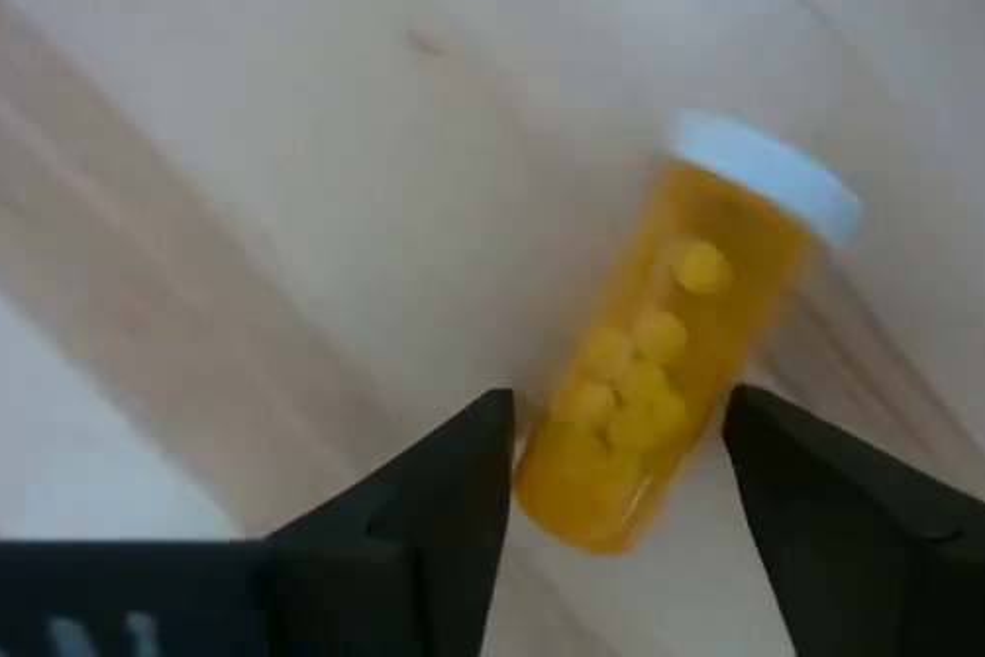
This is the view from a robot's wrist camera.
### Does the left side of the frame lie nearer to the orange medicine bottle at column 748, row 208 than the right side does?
no

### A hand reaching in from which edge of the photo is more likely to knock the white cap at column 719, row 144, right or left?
right

